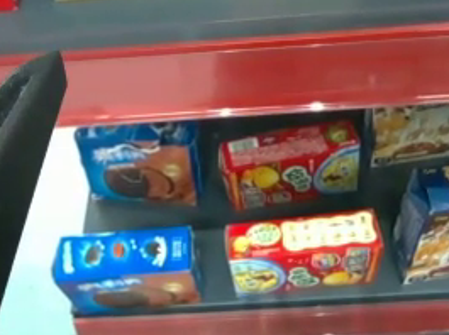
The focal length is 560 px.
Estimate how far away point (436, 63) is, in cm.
26.2
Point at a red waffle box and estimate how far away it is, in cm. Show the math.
Position in the image: (321, 251)
Edges: (230, 262), (381, 244)
Size in pixels = √((381 − 230)² + (262 − 244)²) = 152 px
Actual size ≈ 13.9 cm
Distance from the camera = focal length × actual size ÷ size in pixels = 560 × 13.9 ÷ 152 = 51.2 cm
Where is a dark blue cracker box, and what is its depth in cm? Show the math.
Position in the image: (124, 271)
Edges: (55, 278), (193, 264)
Size in pixels = √((193 − 55)² + (278 − 264)²) = 139 px
Actual size ≈ 12.9 cm
Distance from the camera = focal length × actual size ÷ size in pixels = 560 × 12.9 ÷ 139 = 52.0 cm
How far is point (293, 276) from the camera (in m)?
0.537
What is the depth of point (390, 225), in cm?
57.6
